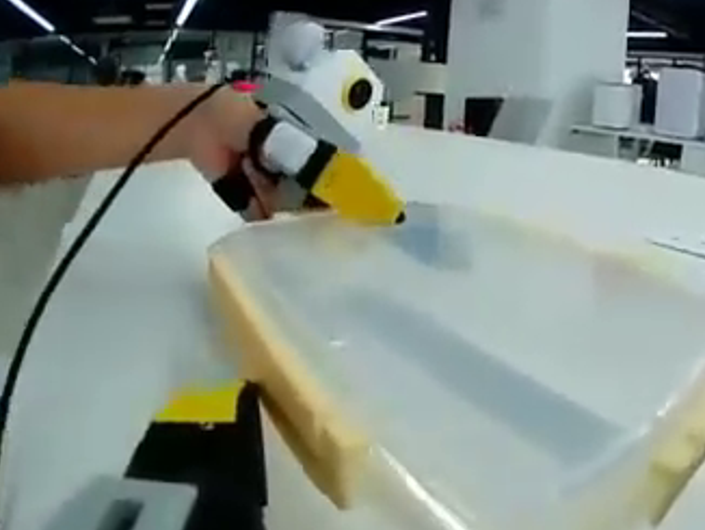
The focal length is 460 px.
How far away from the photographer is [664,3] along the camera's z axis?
12.071ft

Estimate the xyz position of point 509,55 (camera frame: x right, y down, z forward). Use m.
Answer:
(1.017, -1.431, 2.742)

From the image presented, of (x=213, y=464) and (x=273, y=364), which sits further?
(x=273, y=364)

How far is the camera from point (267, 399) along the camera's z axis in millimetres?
127

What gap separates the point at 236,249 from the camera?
183 millimetres

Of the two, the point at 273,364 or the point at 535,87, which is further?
the point at 535,87

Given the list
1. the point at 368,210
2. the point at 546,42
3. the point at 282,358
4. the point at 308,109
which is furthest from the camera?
the point at 546,42

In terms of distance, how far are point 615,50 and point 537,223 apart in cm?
318.2

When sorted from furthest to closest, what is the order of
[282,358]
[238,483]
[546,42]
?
1. [546,42]
2. [282,358]
3. [238,483]

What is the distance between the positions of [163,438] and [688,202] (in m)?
0.752

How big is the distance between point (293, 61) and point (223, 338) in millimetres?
183

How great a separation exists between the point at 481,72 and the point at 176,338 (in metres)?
3.256

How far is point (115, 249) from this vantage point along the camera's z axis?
0.424 meters

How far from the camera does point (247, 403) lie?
0.361 ft

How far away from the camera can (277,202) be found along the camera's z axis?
0.976ft

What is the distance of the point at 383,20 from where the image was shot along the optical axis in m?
5.106

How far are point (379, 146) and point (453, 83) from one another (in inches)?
98.18

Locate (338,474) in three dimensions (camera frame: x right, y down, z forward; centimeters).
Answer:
(-0.6, 4.6, 9.4)

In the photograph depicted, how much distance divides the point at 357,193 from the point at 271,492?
0.431 feet

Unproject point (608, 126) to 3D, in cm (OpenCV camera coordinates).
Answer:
(148.7, -81.0, 229.3)

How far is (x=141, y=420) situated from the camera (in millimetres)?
200

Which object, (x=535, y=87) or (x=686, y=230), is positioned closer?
(x=686, y=230)

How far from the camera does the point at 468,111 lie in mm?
2672
